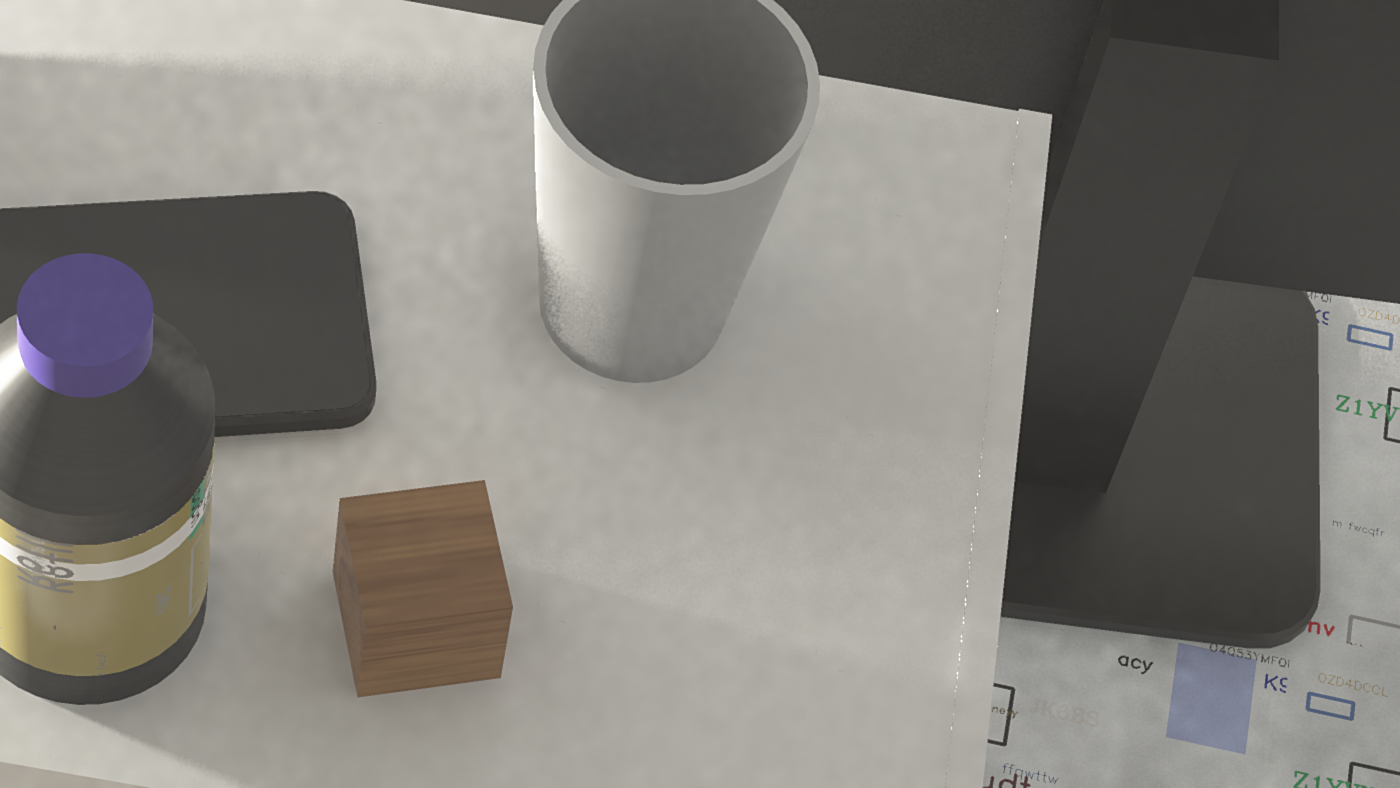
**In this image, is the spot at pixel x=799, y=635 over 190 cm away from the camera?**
no

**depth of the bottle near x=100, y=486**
92.7 cm

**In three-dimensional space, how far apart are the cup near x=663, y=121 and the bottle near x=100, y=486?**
20.7 cm

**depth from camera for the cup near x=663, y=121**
106.4 cm

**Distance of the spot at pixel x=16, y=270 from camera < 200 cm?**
yes

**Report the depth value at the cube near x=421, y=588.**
99.3 cm

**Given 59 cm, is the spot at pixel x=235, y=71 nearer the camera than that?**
no

